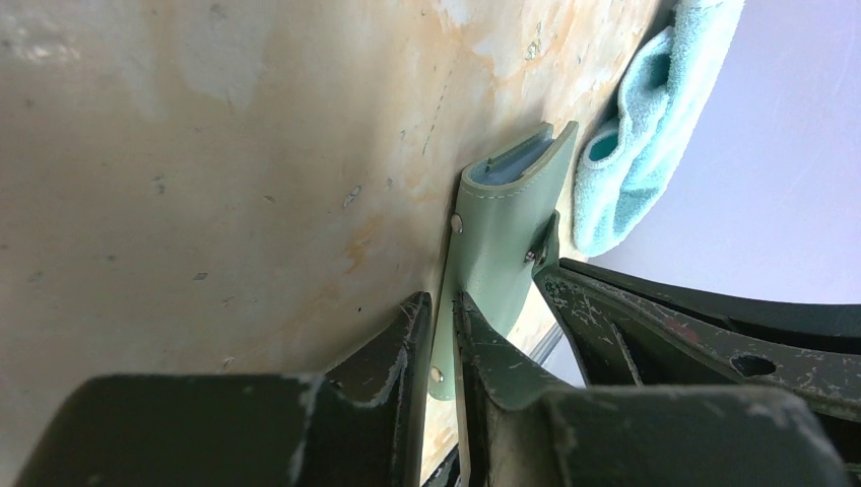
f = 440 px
**Question:** Along the gripper's pointing direction, how far is the fingertip plane from the light blue towel at 635,149? Give it in centimetres. Format: JSON
**Answer:** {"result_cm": 14.2}

**Question:** Where is the light blue towel at 635,149 left-right relative to the gripper fingers, and how far? Give it in centimetres. Format: JSON Use signs: + is right.
**Answer:** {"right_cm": 12.4}

